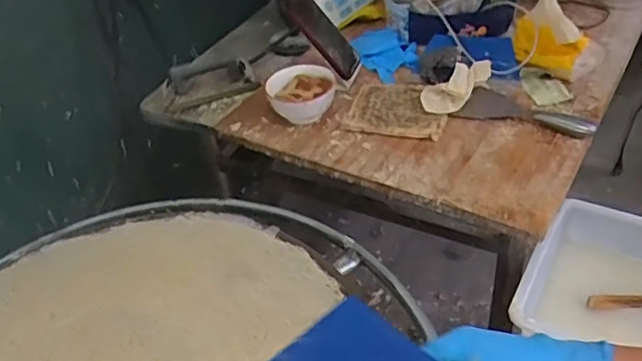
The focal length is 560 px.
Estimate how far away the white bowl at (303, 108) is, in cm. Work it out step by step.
Edges: (264, 89), (335, 89)
True span ≈ 11.9 cm
Apparent span = 335 − 264 = 71 px
Distance from the camera = focal length × true span / apparent span = 560 × 11.9 / 71 = 93.9 cm
